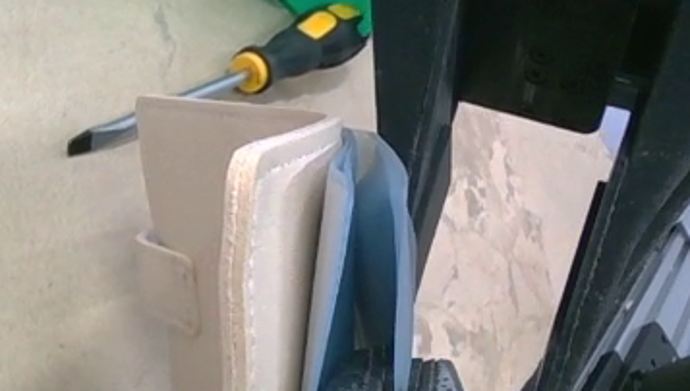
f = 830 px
Let me know the depth of the surface at (435, 287). 41.9 cm
how far is the surface at (681, 64) from the surface at (62, 355) in real life 19.4 cm
Tell me the distance from the camera to the surface at (679, 295). 66.8 cm
What is the distance between the camera and the surface at (62, 355)? 25.7 cm
